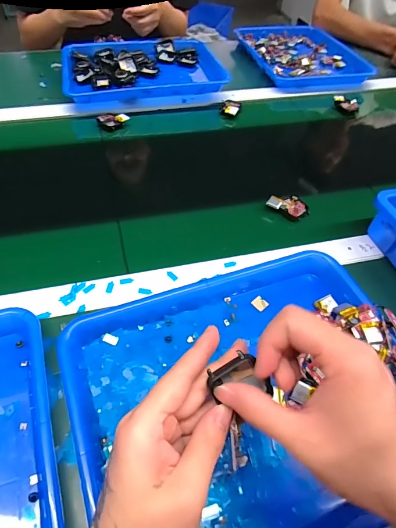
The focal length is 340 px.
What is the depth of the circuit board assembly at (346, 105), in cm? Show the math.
Endpoints: (333, 105), (359, 105)
Physical size ~ 5.4 cm
Size in the image = 359 - 333 = 26 px
Distance from the camera = focal length * physical size / size in the image = 340 * 5.4 / 26 = 70.6 cm
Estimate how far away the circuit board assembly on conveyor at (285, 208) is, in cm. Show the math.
Endpoints: (271, 195), (306, 215)
Physical size ~ 6.1 cm
Size in the image = sqrt((306 - 271)**2 + (215 - 195)**2) = 40 px
Distance from the camera = focal length * physical size / size in the image = 340 * 6.1 / 40 = 51.9 cm
